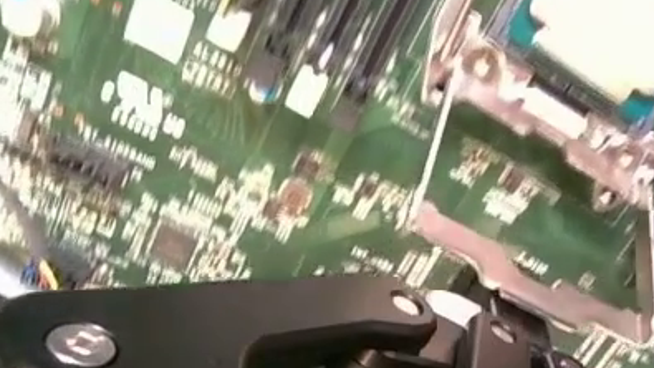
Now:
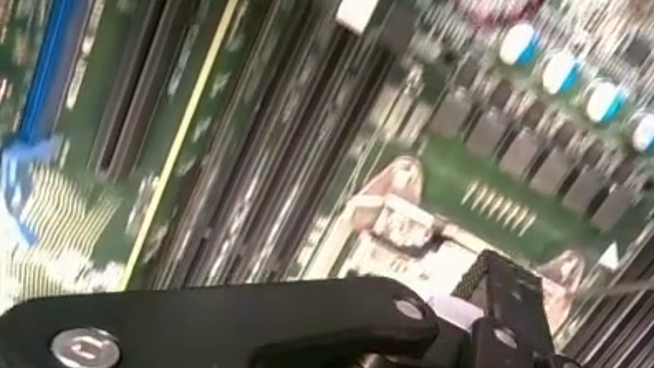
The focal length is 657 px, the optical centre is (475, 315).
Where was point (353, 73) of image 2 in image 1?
out of view
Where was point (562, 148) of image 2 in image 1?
out of view
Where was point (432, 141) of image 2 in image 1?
out of view
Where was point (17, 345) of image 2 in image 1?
on the gripper
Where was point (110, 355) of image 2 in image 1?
on the gripper
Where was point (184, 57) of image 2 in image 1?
out of view
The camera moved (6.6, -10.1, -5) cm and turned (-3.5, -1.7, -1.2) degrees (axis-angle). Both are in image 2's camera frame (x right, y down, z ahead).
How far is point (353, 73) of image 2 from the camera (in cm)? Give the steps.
Same point in image 1: out of view, so can't triangulate
Estimated depth ≈ 16.4 cm
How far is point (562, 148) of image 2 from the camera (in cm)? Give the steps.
Same point in image 1: out of view, so can't triangulate
Estimated depth ≈ 17.6 cm
